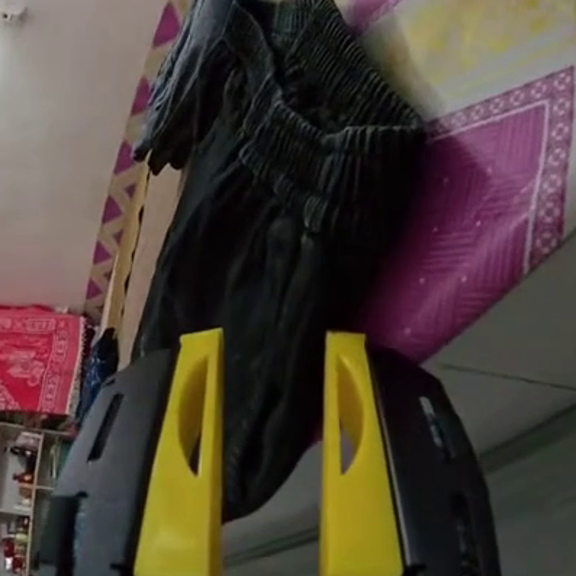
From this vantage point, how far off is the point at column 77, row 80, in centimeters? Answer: 207.2 cm from the camera.
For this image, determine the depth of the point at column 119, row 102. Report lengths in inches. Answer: Somewhere near 87.7 in.
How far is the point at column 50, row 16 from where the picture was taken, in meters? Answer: Roughly 1.757 m.
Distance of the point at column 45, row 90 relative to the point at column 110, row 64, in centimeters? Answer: About 43.9 cm, straight-line.
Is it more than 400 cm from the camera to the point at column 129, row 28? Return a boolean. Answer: False
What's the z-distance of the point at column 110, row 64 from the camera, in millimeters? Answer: Depth: 2049 mm.
